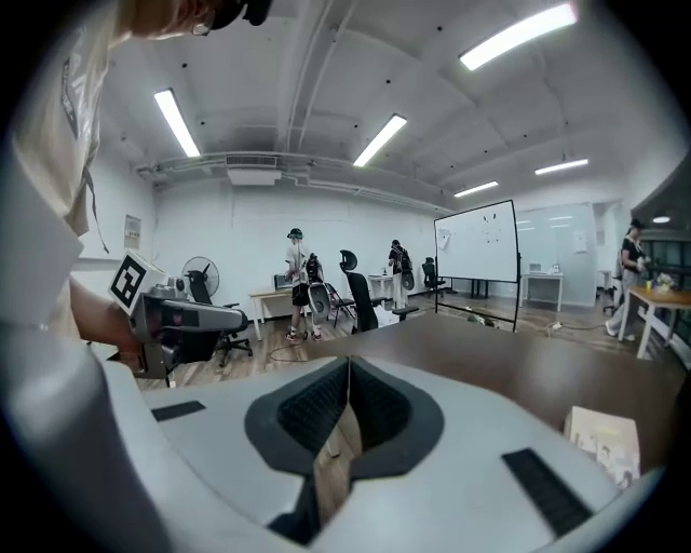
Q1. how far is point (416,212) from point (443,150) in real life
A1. 196 cm

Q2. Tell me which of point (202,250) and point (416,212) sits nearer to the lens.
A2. point (202,250)

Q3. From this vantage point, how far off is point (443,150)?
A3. 295 cm

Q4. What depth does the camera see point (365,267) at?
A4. 397 cm

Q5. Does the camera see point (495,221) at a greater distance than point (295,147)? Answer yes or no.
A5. no

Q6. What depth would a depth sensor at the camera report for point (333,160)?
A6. 249 cm

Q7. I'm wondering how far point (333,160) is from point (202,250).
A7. 301 cm

